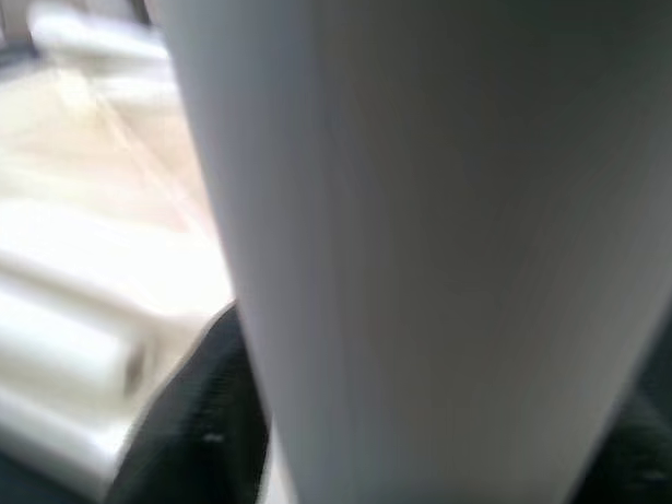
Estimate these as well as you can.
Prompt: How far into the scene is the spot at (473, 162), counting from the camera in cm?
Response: 4 cm.

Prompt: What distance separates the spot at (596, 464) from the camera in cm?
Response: 6 cm.

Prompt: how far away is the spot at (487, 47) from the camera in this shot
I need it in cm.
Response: 4 cm.

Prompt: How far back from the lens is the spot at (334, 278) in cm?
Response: 5 cm.

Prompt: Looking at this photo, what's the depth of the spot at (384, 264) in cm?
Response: 5 cm.

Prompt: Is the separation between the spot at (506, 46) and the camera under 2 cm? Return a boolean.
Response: False

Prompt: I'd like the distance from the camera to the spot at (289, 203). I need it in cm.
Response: 5 cm.

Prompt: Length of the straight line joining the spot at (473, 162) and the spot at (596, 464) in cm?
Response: 5 cm.

